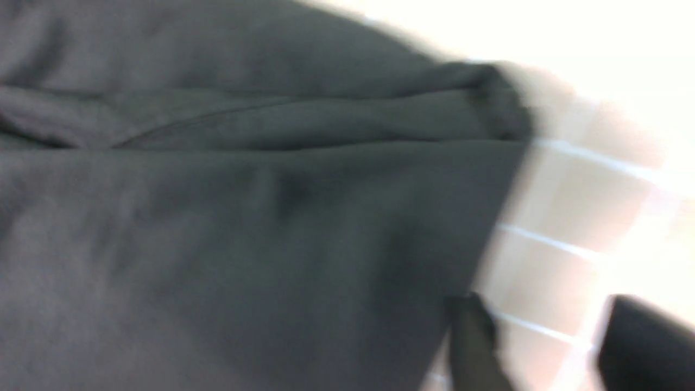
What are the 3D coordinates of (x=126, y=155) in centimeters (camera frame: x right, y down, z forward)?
(-9.9, -2.1, 21.2)

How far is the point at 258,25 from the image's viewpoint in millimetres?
209

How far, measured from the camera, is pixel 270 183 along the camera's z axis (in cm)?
20.7

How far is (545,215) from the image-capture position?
213 mm

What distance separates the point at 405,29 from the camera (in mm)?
208

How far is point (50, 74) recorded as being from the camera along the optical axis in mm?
218

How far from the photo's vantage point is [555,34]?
19.8 centimetres

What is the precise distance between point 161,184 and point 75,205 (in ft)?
0.135

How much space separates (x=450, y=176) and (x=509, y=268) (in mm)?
52

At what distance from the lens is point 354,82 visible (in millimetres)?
209

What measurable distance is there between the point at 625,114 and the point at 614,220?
0.145 ft

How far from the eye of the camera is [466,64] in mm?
204

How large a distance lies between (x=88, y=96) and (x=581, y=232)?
22.2cm

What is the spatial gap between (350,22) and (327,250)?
97 mm

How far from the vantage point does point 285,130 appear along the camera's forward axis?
207mm

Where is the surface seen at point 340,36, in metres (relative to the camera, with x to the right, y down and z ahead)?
(-0.007, -0.071, 0.209)

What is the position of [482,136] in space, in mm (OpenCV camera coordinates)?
(52, -28, 204)

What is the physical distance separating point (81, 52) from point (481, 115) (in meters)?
0.175
